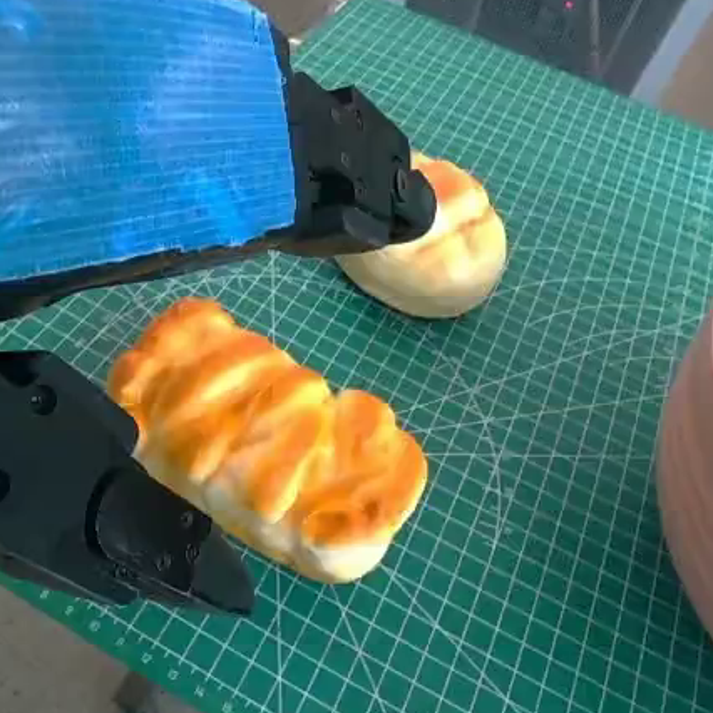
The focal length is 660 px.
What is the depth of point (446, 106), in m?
0.393
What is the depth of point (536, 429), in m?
0.268
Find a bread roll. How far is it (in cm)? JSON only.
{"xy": [310, 474], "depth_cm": 20.1}
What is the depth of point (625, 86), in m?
1.445
